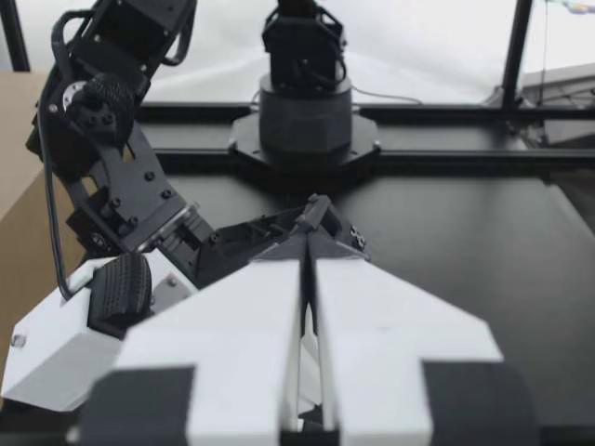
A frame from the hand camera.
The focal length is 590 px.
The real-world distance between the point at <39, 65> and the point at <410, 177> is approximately 62.4 centimeters.
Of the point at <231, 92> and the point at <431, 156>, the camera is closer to the point at <431, 156>.
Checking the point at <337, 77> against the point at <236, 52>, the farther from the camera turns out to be the point at <236, 52>.
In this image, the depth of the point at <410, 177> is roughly 75.2 centimeters.
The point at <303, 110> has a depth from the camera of 72.6 centimeters.
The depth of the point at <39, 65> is 94.5 centimeters.
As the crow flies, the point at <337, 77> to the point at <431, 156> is 16.7 centimeters.
